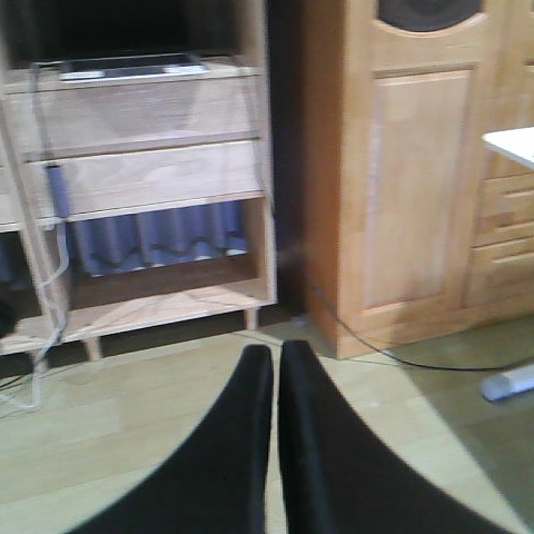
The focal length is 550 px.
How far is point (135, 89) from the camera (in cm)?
121.7
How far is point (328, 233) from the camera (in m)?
1.403
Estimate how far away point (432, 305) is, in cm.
154.8
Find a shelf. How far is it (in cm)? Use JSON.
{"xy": [144, 177], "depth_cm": 131.4}
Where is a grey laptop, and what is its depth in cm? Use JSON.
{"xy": [121, 70], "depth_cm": 122.0}
